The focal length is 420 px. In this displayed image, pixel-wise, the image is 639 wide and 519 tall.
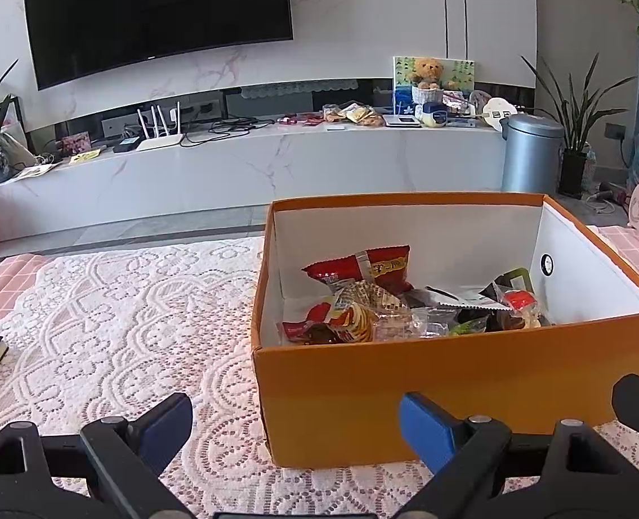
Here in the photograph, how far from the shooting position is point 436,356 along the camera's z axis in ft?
0.720

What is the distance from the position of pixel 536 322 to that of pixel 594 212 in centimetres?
174.0

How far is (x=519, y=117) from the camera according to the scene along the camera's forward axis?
151.8 cm

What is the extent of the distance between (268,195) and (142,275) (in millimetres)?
1263

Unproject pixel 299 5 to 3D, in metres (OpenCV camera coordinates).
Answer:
(-0.067, -1.089, 1.556)

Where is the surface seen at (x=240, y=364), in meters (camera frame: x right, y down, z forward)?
(-0.072, 0.094, 0.369)

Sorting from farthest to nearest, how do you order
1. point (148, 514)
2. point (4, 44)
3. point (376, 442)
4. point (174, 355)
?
point (4, 44) → point (174, 355) → point (376, 442) → point (148, 514)

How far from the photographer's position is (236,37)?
60.52 inches

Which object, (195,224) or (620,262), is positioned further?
(195,224)

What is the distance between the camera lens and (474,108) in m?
1.696

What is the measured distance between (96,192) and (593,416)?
73.82 inches

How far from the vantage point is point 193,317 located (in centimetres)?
43.1

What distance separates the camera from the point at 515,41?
65.30 inches

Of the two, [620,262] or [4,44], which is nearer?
[620,262]

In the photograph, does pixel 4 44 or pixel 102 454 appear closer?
pixel 102 454

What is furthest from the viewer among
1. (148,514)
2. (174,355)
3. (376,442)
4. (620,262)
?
(174,355)

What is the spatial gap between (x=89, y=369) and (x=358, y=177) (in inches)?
58.42

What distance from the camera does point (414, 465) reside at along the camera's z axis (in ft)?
0.880

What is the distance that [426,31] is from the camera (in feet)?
5.395

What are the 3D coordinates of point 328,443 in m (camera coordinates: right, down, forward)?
(0.007, 0.119, 0.255)

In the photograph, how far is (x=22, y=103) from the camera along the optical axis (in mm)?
1611

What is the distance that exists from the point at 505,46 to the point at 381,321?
75.79 inches

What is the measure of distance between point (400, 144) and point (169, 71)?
1050mm
